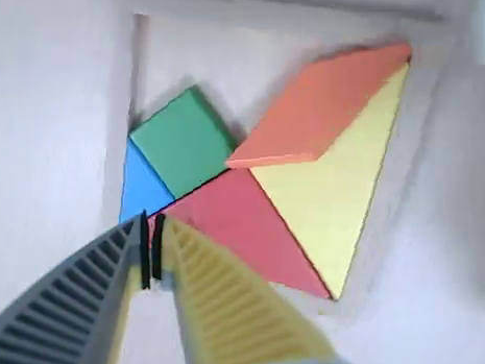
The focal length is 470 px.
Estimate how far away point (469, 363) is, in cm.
19.6
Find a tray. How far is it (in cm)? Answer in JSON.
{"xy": [268, 2], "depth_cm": 17.7}
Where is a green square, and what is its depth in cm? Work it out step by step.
Pixel: (183, 138)
Endpoints: (161, 109), (212, 178)
Apparent size = sqrt((212 - 161)^2 + (178 - 109)^2) = 86 px
Physical size ≈ 3.6 cm
Depth = focal length * physical size / apparent size = 470 * 3.6 / 86 = 19.7 cm
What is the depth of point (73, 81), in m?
0.214
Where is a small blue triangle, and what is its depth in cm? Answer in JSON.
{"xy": [141, 188], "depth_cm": 21.2}
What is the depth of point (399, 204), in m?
0.186
